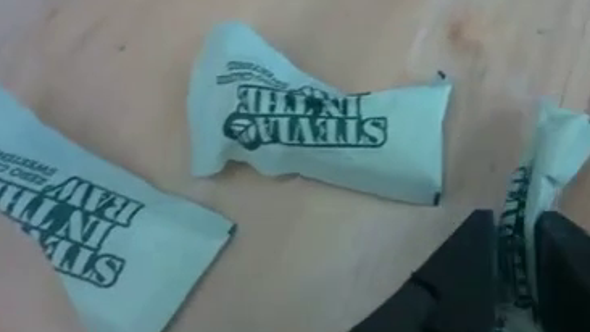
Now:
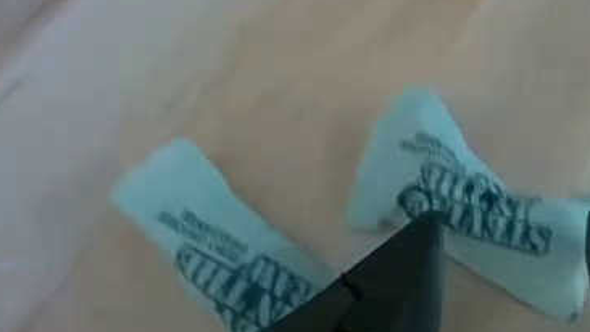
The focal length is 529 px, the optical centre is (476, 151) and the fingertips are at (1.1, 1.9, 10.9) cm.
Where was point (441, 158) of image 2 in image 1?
[256, 79]
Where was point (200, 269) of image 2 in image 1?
[2, 195]
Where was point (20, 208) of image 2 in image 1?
out of view
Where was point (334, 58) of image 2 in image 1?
out of view
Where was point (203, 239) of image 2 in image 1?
[6, 168]
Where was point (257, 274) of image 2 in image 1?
[65, 194]
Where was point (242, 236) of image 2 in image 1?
[52, 161]
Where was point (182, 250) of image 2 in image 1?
out of view
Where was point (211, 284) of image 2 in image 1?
[15, 207]
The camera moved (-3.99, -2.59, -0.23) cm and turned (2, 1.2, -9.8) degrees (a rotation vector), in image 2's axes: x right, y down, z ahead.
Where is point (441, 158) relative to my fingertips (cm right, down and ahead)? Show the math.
In image 1: (256, 79)
Lens distortion: small
Without the rotation = (256, 79) rotated by (-2, -1.2, 9.8) degrees = (258, 60)
Shift in x = 258 - 441 = -183 px
Pixels from centre = 258 - 476 = -218 px
Depth = (focal length * move right - pixels from centre * move ahead) / shift = (529 * (-3.99) - (-218) * (-0.23)) / (-183) = (-2110.71 - 50.14) / (-183) = -2160.85 / (-183) = 11.8 cm
Right of the camera = (x - centre x) * depth / focal length = (441 - 476) * 11.8 / 529 = -0.8 cm
Down from the camera = (y - centre y) * depth / focal length = (158 - 151) * 11.8 / 529 = 0.2 cm
From the fingertips = (right, down, depth) - fingertips = (-0.8, 0.2, 11.8) - (1.1, 1.9, 10.9) = (-1.9, -1.7, 0.9) cm
Between the fingers? maybe
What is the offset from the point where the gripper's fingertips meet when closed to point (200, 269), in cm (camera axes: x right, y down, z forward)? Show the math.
In image 1: (2, 195)
Lens distortion: small
Without the rotation = (2, 195) rotated by (-2, -1.2, 9.8) degrees = (-21, 131)
Shift in x = -21 - 200 = -221 px
Pixels from centre = -21 - 476 = -497 px
Depth = (focal length * move right - pixels from centre * move ahead) / shift = (529 * (-3.99) - (-497) * (-0.23)) / (-221) = (-2110.71 - 114.31) / (-221) = -2225.02 / (-221) = 10.1 cm
Right of the camera = (x - centre x) * depth / focal length = (200 - 476) * 10.1 / 529 = -5.3 cm
Down from the camera = (y - centre y) * depth / focal length = (269 - 151) * 10.1 / 529 = 2.3 cm
From the fingertips = (right, down, depth) - fingertips = (-5.3, 2.3, 10.1) - (1.1, 1.9, 10.9) = (-6.4, 0.4, -0.8) cm
Between the fingers? no
